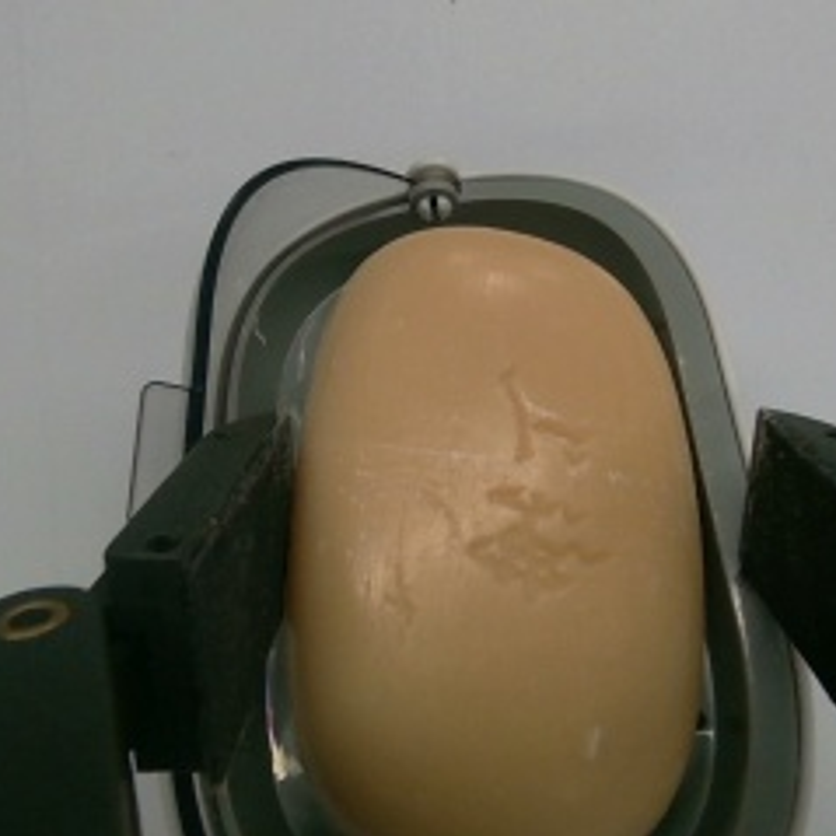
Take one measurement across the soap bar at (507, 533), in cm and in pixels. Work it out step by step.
True size ~ 4.4 cm
Opposite edges: (295, 533), (697, 533)
Size in pixels = 697 - 295 = 402 px
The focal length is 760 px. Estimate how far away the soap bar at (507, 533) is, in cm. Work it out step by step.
Depth = focal length * true size / size in pixels = 760 * 4.4 / 402 = 8.3 cm
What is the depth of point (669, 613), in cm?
7.9
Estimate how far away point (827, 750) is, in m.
0.143
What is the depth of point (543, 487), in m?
0.079
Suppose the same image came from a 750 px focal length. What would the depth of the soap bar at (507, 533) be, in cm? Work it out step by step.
Depth = focal length * true size / size in pixels = 750 * 4.4 / 402 = 8.2 cm
